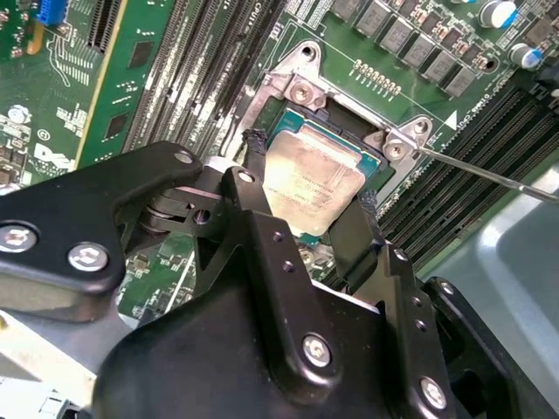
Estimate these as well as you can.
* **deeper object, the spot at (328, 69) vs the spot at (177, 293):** The spot at (177, 293)
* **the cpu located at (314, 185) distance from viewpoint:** 14.5 cm
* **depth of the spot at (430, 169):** 15.6 cm
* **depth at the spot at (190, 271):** 19.6 cm
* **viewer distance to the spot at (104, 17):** 11.7 cm
